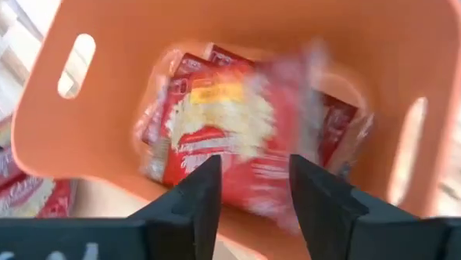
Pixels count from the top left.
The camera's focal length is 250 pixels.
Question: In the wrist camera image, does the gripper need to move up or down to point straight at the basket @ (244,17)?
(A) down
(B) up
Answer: (B) up

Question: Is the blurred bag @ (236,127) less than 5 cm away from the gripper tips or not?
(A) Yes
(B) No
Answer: (B) No

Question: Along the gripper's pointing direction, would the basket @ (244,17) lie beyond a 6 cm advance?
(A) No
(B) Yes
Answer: (B) Yes

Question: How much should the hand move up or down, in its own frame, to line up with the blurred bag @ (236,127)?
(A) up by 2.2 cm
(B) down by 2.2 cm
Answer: (B) down by 2.2 cm

